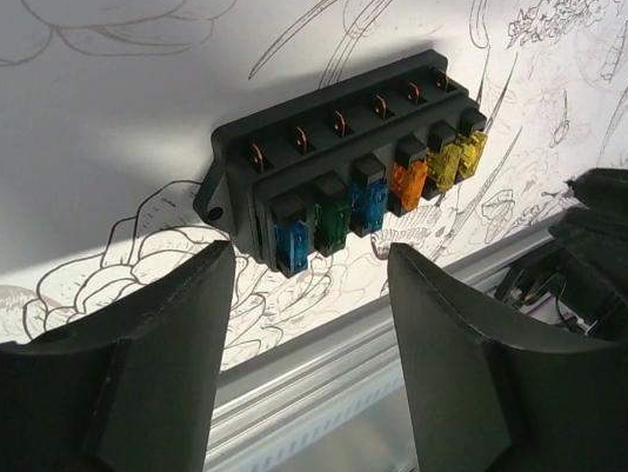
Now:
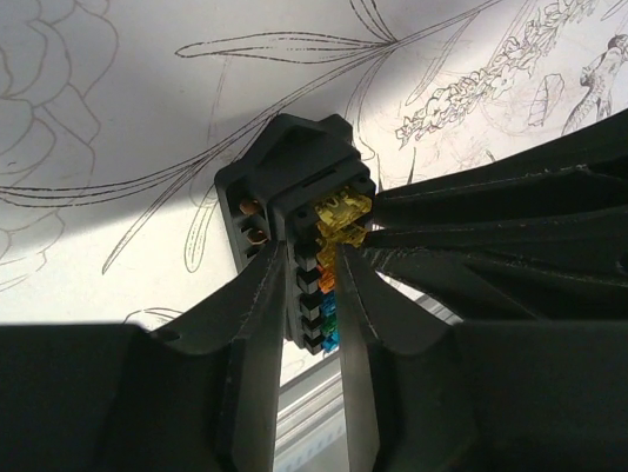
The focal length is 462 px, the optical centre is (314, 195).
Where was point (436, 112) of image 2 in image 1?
[543, 18]
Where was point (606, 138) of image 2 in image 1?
moved
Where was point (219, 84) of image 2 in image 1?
out of view
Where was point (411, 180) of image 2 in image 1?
[503, 95]
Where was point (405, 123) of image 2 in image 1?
[518, 17]
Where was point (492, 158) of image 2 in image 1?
[566, 104]
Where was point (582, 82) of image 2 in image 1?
out of view
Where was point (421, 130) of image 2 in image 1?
[527, 34]
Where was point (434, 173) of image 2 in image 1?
[523, 97]
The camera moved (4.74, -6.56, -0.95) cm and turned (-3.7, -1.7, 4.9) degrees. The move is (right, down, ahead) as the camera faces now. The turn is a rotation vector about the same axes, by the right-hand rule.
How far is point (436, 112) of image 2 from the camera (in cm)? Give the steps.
In image 1: (543, 18)
Lens distortion: small
Corrected for the turn = (543, 18) rotated by (3.7, 1.7, -4.9) degrees = (549, -41)
Parallax in y = -41 − 112 = -153 px
Pixels from centre = -41 − 195 = -236 px
Depth = (focal length × move down − pixels from centre × move ahead) ÷ parallax = (462 × (-6.56) − (-236) × (-0.95)) ÷ (-153) = (-3030.72 − 224.2) ÷ (-153) = -3254.92 ÷ (-153) = 21.3 cm
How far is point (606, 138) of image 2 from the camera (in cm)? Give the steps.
In image 1: it moved, so can't triangulate
Depth by eye ≈ 11.6 cm
